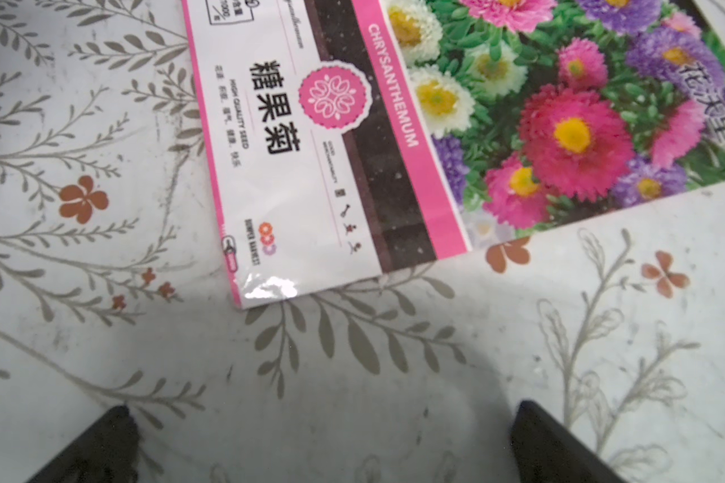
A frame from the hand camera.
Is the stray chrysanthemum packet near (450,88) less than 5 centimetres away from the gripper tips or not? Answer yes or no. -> No.
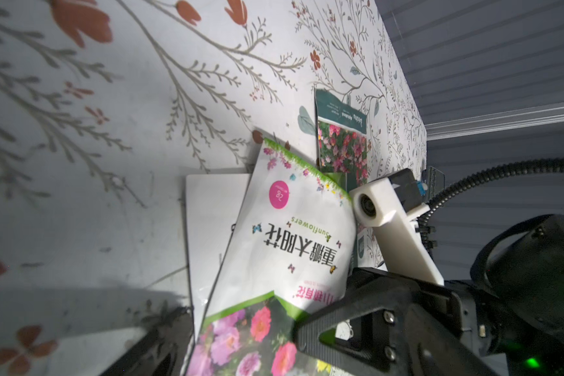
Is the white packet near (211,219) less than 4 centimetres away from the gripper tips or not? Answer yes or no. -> No.
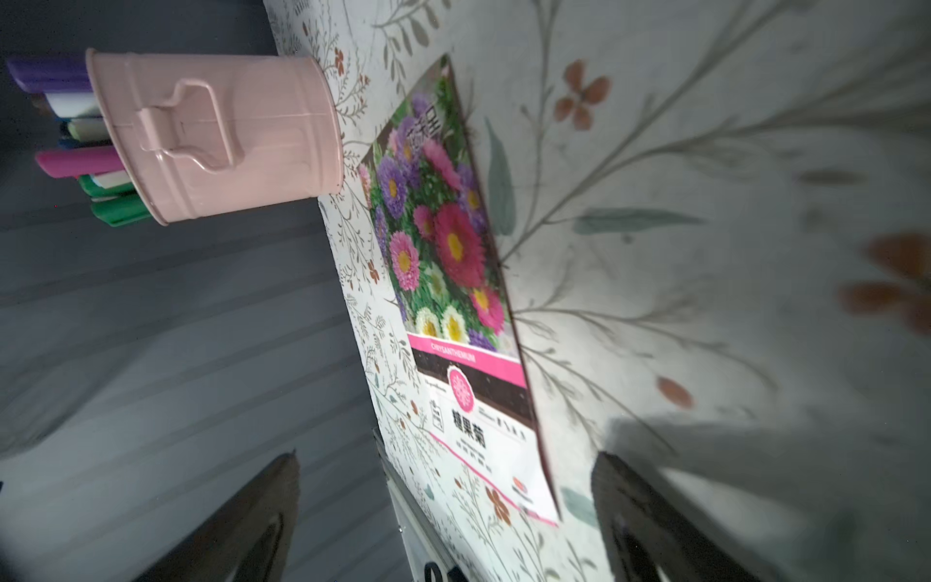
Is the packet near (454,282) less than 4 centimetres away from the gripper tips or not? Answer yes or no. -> No.
